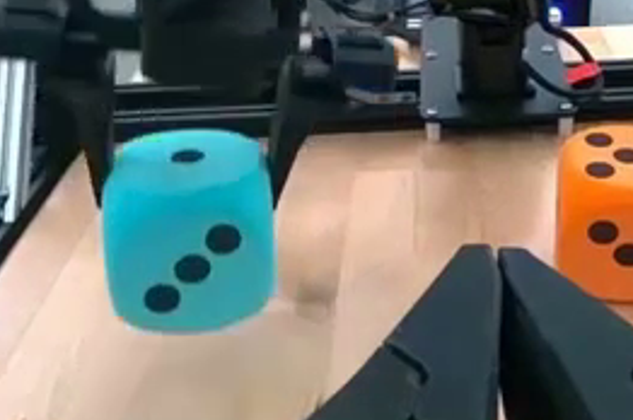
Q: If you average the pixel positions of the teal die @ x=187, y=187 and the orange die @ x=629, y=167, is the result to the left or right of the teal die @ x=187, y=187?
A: right
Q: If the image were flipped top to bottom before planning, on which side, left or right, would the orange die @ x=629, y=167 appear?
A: right
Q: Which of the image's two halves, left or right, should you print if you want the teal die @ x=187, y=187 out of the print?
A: right
